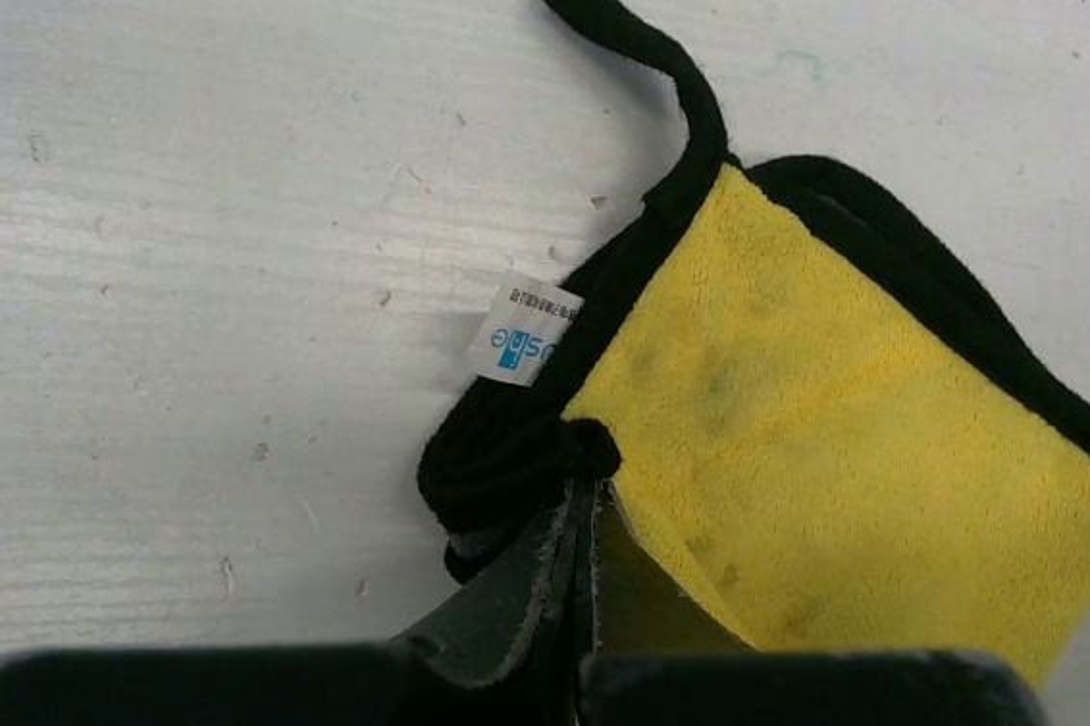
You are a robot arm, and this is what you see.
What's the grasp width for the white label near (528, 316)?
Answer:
1.4cm.
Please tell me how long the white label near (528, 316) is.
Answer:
2.1cm.
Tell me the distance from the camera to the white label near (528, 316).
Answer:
14.8cm.
